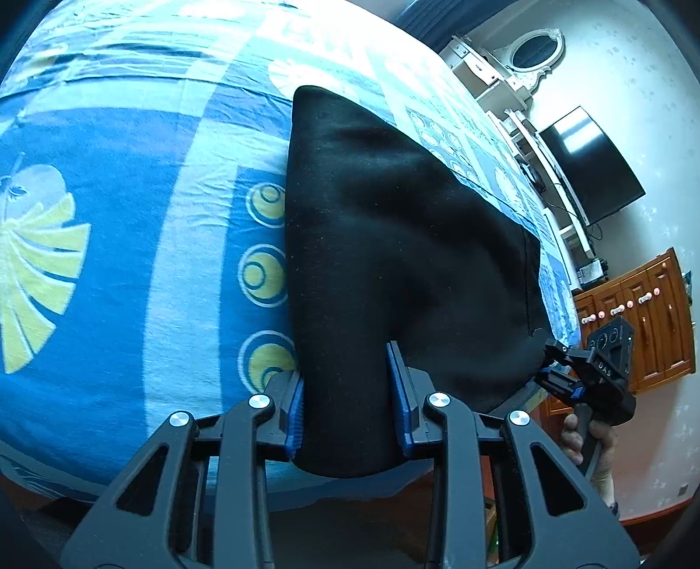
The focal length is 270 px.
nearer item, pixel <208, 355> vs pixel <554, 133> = pixel <208, 355>
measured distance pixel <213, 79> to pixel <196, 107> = 5.3 centimeters
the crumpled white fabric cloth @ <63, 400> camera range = can't see any crumpled white fabric cloth
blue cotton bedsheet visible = yep
